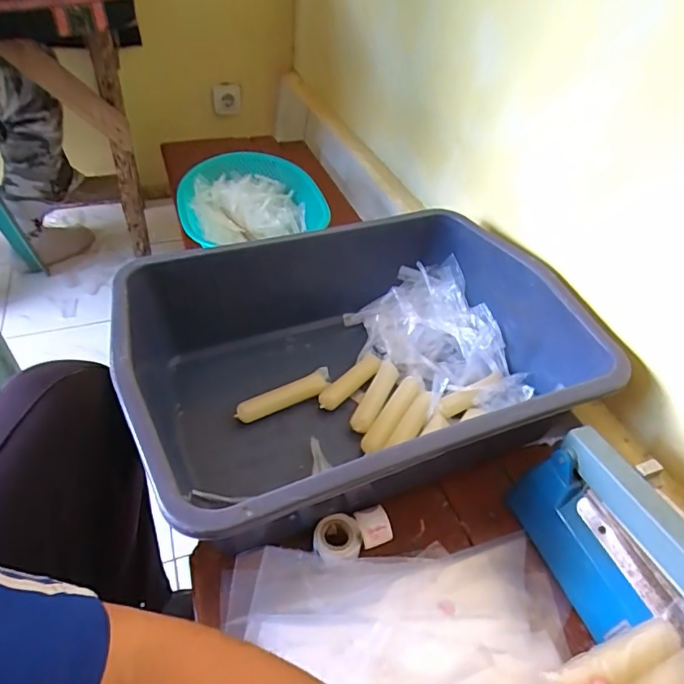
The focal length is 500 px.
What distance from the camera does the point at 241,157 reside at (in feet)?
3.053

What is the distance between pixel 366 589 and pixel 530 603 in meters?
0.160

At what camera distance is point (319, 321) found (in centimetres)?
74.3

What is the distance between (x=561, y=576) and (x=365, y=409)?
27.0 centimetres

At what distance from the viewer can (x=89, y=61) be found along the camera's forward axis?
1076 mm

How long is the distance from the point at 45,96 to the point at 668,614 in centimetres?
133.1

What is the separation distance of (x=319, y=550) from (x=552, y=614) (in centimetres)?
22.8

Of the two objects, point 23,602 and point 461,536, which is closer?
point 23,602

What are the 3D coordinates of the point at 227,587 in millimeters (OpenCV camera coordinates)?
(-106, 229, 471)

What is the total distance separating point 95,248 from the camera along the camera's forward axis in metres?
1.438

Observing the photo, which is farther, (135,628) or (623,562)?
(623,562)

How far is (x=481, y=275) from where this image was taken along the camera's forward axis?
0.729 m

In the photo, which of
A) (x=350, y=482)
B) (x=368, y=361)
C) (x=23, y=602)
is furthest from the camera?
(x=368, y=361)

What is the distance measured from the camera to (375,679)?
0.413 meters

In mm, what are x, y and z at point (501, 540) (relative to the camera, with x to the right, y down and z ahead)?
(164, 204, 518)

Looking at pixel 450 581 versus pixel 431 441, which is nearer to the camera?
pixel 431 441

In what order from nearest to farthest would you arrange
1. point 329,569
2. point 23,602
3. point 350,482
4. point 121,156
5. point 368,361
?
point 23,602 → point 350,482 → point 329,569 → point 368,361 → point 121,156

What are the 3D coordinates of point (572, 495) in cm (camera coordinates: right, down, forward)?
(22.1, 14.7, 48.4)

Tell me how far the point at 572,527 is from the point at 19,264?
1.425m

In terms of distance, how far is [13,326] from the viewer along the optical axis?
1171mm

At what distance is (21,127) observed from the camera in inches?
44.57

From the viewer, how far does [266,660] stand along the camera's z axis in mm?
323

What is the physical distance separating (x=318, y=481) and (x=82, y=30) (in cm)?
102.6
